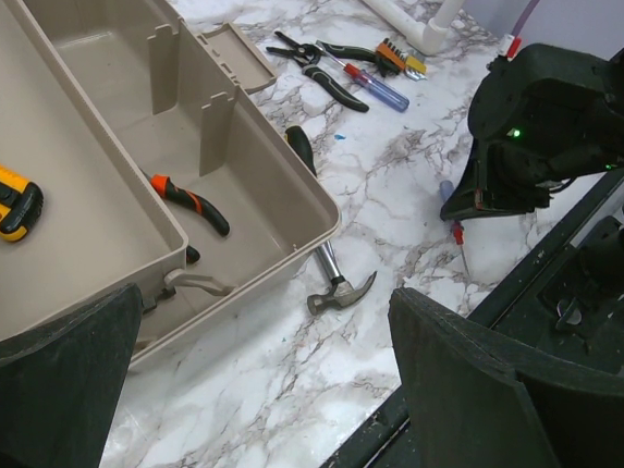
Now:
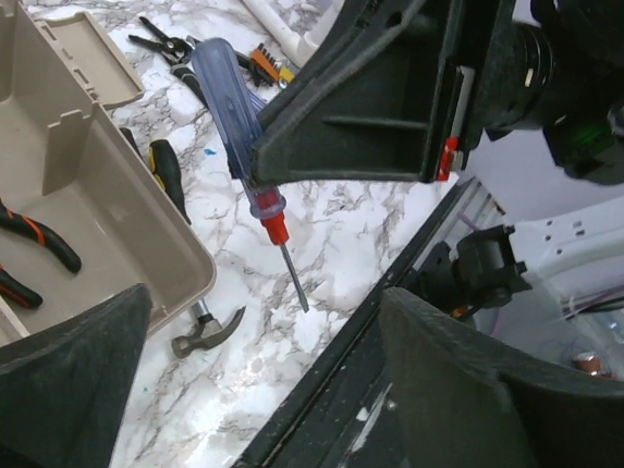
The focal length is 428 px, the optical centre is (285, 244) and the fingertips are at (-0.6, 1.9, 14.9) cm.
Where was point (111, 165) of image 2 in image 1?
[252, 141]
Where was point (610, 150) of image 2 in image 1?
out of view
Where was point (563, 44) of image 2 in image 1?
out of view
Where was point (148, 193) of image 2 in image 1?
[284, 160]
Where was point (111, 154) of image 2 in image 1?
[252, 129]
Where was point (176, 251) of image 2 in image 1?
[306, 207]
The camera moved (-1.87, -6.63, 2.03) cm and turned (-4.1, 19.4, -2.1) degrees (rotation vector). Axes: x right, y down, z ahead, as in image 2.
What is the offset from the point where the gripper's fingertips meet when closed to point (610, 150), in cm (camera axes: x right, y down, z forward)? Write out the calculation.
Same point in image 1: out of view, so can't triangulate
Depth ~ 23.8 cm
Right of the camera ~ 18.4 cm
Down from the camera ~ -5.3 cm
Offset = (right, down, depth) - fingertips = (18.4, -5.3, 23.8) - (-0.6, 1.9, 14.9) = (19.0, -7.2, 8.9) cm
Between the fingers? no
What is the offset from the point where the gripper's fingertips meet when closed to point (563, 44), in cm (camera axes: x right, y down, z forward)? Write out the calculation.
Same point in image 1: out of view, so can't triangulate
Depth ~ 21.7 cm
Right of the camera ~ 14.3 cm
Down from the camera ~ -10.3 cm
Offset = (right, down, depth) - fingertips = (14.3, -10.3, 21.7) - (-0.6, 1.9, 14.9) = (14.9, -12.2, 6.8) cm
Between the fingers? no
